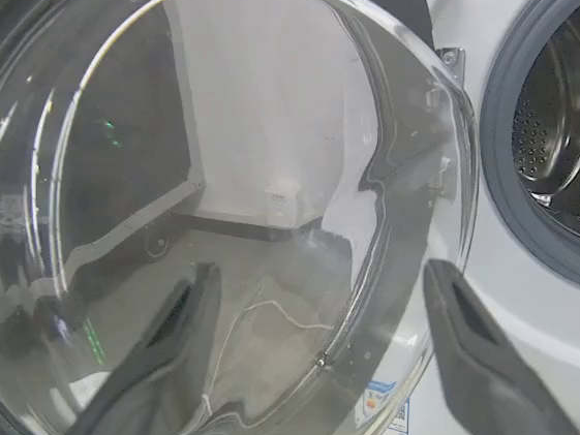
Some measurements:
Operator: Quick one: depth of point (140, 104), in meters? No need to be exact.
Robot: Maybe 0.22 m.
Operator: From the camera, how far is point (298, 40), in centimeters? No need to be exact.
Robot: 24 cm.
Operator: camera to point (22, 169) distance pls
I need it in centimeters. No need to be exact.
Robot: Approximately 20 cm.
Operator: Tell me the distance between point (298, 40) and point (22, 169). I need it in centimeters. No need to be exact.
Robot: 13 cm
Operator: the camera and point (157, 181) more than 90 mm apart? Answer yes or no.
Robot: yes
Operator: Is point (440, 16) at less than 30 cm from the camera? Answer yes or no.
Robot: no
